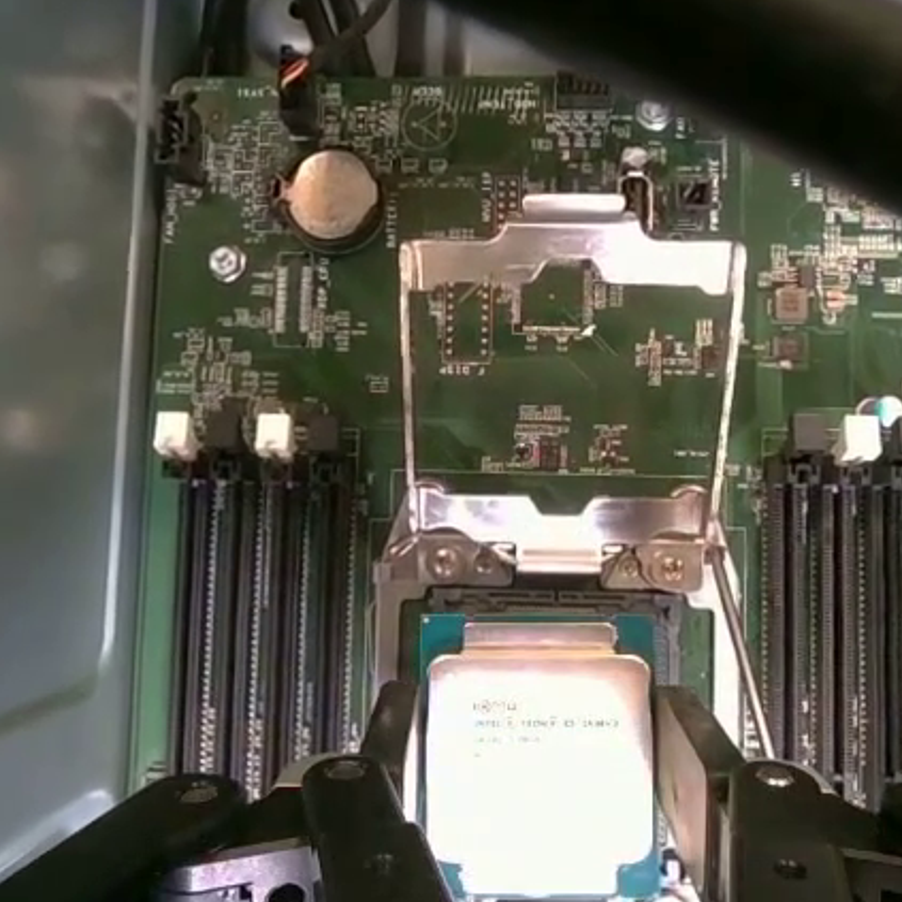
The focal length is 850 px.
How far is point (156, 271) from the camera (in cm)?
18.8
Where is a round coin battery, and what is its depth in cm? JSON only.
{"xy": [333, 199], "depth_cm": 18.1}
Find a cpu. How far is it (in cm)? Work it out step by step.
Location: (540, 772)
Edges: (533, 606), (538, 900)
Span in pixels = sqrt((538 - 533)**2 + (900 - 606)**2) = 294 px
Physical span ~ 5.3 cm
Distance = focal length * physical span / span in pixels = 850 * 5.3 / 294 = 15.3 cm
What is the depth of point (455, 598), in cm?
16.8
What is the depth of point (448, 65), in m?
0.203
